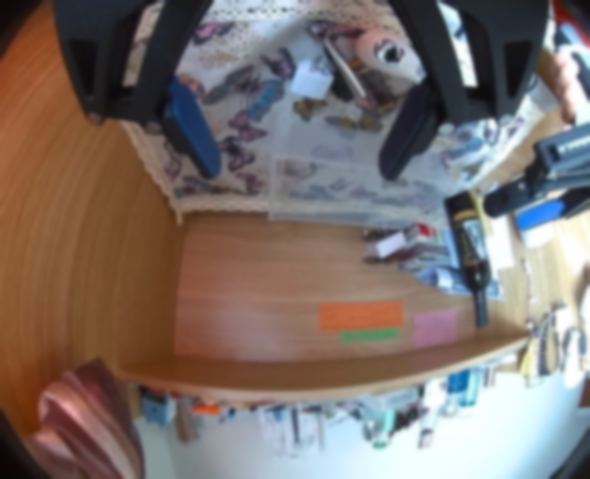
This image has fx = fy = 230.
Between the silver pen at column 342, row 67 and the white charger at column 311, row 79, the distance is 4.1 cm.
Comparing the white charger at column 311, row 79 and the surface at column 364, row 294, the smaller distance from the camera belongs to the white charger at column 311, row 79.
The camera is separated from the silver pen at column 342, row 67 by 18.5 cm.
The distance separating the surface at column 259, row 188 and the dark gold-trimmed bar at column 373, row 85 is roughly 28.5 cm.
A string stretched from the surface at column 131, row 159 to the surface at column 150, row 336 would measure 29.1 cm.
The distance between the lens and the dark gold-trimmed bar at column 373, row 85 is 20.1 cm.
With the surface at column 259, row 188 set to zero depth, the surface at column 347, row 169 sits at -6.5 cm.
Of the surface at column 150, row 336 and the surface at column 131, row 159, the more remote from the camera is the surface at column 150, row 336.
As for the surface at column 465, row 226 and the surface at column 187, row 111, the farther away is the surface at column 465, row 226.
